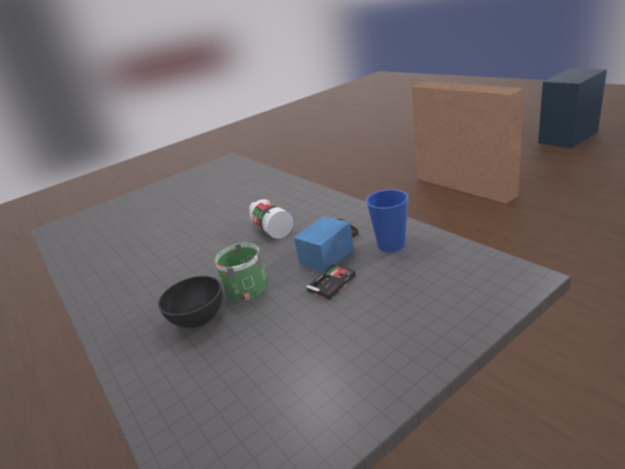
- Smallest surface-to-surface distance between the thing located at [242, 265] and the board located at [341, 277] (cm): 9.0 cm
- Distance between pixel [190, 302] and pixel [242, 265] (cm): 14.0 cm
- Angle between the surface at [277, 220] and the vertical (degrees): 0°
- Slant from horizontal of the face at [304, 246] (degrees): 89°
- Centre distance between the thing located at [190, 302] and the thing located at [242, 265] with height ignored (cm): 11.2 cm
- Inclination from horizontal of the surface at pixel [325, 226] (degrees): 0°
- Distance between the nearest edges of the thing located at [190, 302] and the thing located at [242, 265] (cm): 1.0 cm
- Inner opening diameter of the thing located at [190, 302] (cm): 11.1 cm
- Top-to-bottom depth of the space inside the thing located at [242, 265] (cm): 7.6 cm
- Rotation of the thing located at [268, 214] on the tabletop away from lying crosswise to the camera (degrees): 57°
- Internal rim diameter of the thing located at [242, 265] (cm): 8.3 cm
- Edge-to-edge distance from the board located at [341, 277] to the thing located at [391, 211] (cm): 9.5 cm
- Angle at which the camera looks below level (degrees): 29°
